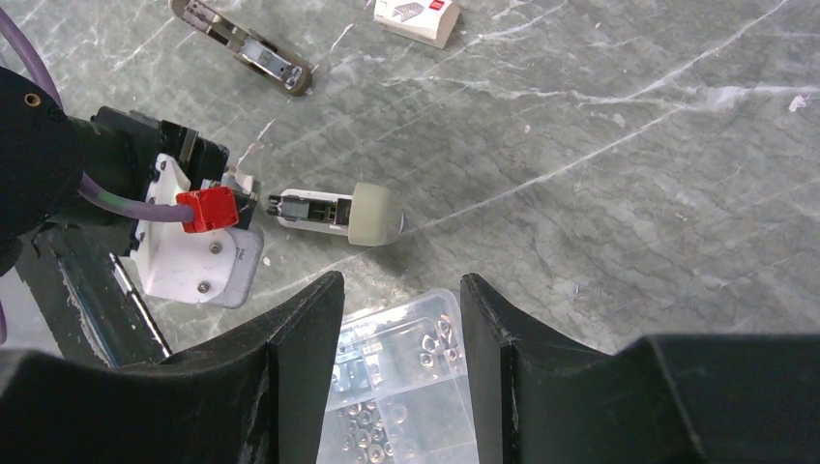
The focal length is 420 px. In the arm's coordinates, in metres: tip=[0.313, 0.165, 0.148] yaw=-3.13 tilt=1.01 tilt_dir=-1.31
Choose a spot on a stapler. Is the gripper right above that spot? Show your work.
Stapler: pixel (338, 215)
Going straight down, the gripper lands at: (487, 275)
Error right in the image ≈ -0.096 m
Error up in the image ≈ 0.041 m
Image right, in the arm's axes = (cos(yaw), sin(yaw)) = (cos(-3.13), sin(-3.13)) = (-1.000, -0.012)
Image up, in the arm's axes = (-sin(yaw), cos(yaw)) = (0.012, -1.000)
Move = error right · image right + error up · image up = -0.096 · (-1.000, -0.012) + 0.041 · (0.012, -1.000) = (0.096, -0.040) m
New position = tip + move = (0.313, 0.165) + (0.096, -0.040) = (0.409, 0.125) m
Distance to move = √(0.096² + (-0.040)²) = 0.104 m
Lined up (within 0.02 m)? 0.104 ≥ 0.02, so no
